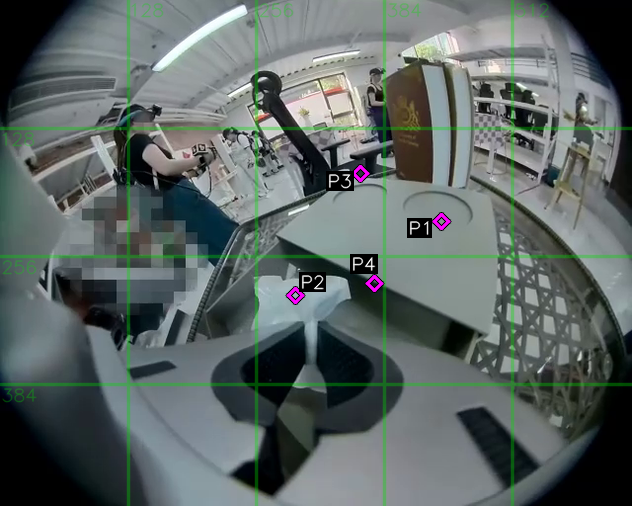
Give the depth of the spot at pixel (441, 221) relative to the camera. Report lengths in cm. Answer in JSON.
{"answer_cm": 12.3}
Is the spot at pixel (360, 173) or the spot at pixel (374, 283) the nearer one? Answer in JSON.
{"answer": "spot at pixel (374, 283)"}
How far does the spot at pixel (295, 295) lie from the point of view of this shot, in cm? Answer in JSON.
{"answer_cm": 11.2}
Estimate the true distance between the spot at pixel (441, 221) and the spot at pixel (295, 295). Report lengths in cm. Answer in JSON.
{"answer_cm": 15.8}
